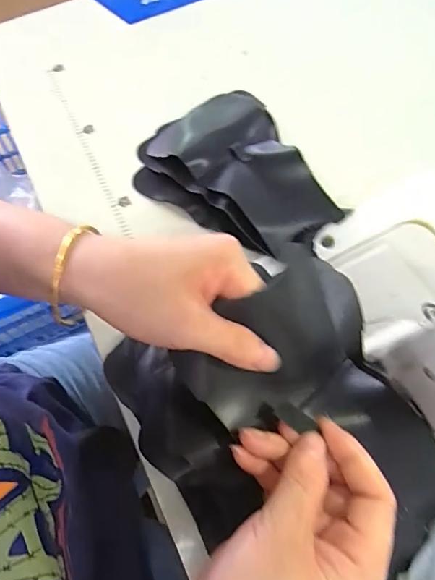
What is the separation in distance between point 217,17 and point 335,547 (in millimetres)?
542

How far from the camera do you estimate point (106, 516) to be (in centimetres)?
36.3

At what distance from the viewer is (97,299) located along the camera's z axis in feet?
0.664

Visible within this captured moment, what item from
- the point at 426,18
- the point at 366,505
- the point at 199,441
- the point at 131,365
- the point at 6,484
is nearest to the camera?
the point at 6,484

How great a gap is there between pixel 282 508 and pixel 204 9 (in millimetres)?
543

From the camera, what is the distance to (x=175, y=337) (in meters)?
0.209

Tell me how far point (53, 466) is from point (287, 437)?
0.143 m

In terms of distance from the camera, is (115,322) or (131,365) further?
(131,365)

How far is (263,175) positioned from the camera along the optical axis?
0.383m

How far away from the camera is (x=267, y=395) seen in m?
0.246

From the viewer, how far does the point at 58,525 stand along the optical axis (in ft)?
0.805

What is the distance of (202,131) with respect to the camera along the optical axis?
1.356 ft

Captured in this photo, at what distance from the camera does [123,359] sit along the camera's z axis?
327 millimetres

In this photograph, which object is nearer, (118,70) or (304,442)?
(304,442)

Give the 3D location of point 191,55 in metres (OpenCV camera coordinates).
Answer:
(-0.034, -0.287, 0.522)

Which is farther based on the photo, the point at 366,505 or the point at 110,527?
the point at 110,527

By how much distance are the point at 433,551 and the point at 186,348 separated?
194 millimetres

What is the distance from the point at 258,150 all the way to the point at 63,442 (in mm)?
301

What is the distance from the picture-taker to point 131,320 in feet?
0.669

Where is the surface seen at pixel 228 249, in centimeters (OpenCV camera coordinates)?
(0.5, -2.1, 22.6)

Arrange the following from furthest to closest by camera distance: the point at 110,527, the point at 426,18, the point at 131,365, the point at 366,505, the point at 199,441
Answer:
the point at 426,18 > the point at 110,527 > the point at 131,365 > the point at 199,441 > the point at 366,505

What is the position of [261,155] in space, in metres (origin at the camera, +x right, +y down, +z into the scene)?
(0.039, -0.124, 0.397)

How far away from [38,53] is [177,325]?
46.9cm
